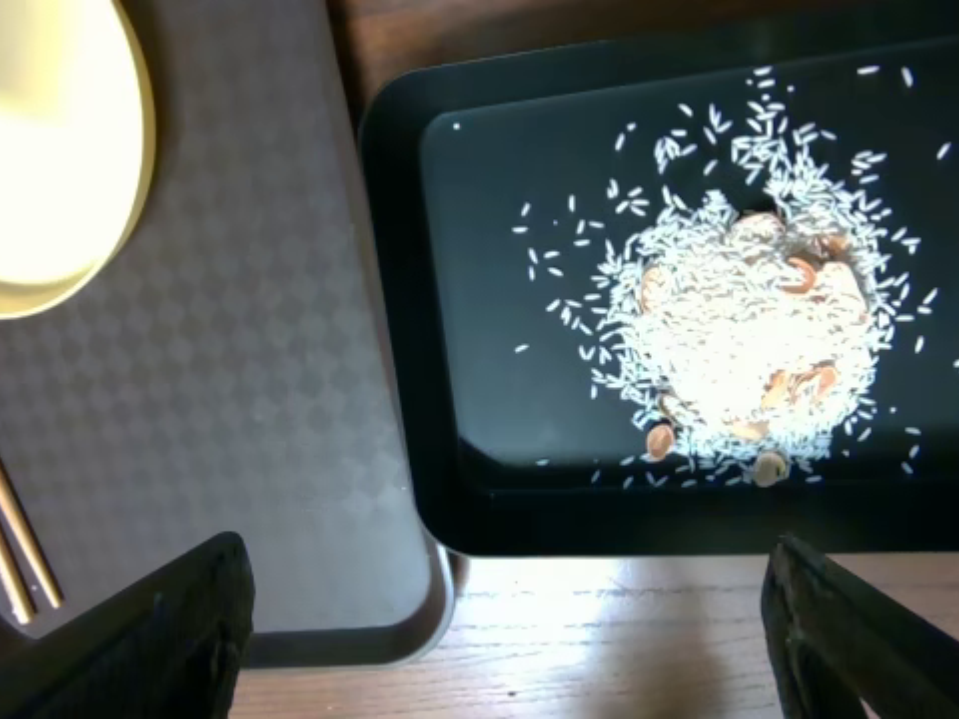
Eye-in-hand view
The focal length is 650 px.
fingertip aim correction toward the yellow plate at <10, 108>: Left 22 centimetres; up 5 centimetres
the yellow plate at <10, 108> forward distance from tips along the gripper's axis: 23 centimetres
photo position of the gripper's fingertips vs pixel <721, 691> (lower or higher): Higher
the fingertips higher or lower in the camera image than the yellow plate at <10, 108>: Lower
